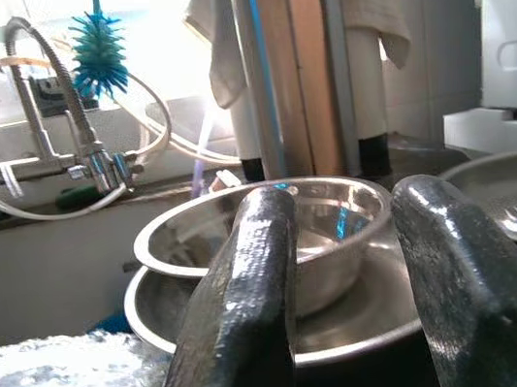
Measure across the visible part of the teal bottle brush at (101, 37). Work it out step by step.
True span ≈ 4.5 cm
Endpoints: (74, 39), (119, 36)
Span in pixels = sqrt((119 - 74)^2 + (39 - 36)^2) = 45 px
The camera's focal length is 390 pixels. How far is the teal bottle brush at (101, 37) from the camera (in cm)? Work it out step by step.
Distance = focal length * true span / span in pixels = 390 * 4.5 / 45 = 39.0 cm
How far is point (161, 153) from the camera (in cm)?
44.2
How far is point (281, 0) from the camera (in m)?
0.350
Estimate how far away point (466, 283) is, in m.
0.061
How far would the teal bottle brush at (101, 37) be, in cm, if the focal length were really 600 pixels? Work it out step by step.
Distance = focal length * true span / span in pixels = 600 * 4.5 / 45 = 60.0 cm
